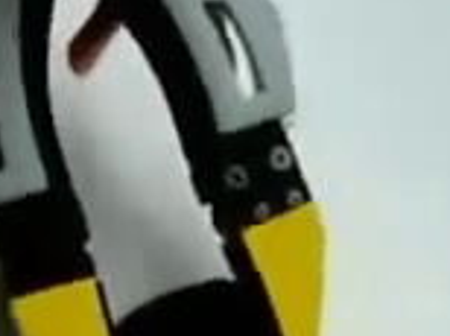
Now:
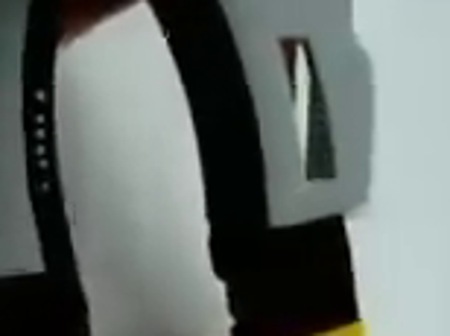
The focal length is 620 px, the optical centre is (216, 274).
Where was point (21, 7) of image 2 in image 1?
[14, 7]
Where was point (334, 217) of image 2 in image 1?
[272, 121]
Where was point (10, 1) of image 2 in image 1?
[5, 5]
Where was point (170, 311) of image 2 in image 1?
[181, 262]
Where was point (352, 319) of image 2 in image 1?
[306, 202]
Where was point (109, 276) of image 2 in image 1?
[130, 250]
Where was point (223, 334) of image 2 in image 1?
[222, 268]
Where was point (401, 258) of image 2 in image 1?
[380, 197]
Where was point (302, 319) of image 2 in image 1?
[272, 209]
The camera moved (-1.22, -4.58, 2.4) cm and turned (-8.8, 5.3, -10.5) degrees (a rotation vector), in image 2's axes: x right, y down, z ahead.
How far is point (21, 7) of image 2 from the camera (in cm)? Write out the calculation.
Same point in image 1: (14, 7)
Lens distortion: too large to triangulate
Depth ≈ 9.2 cm
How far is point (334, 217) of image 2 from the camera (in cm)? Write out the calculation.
Same point in image 1: (272, 121)
Lens distortion: small
With the camera's turn undone = (272, 121) rotated by (8.8, -5.3, 10.5) degrees = (253, 25)
Shift in y = 25 - 217 = -192 px
Pixels from centre = 25 - 274 = -249 px
Depth = (focal length * move down - pixels from centre * move ahead) / shift = (620 * (-4.58) - (-249) * 2.4) / (-192) = (-2839.6 - (-597.6)) / (-192) = -2242 / (-192) = 11.7 cm
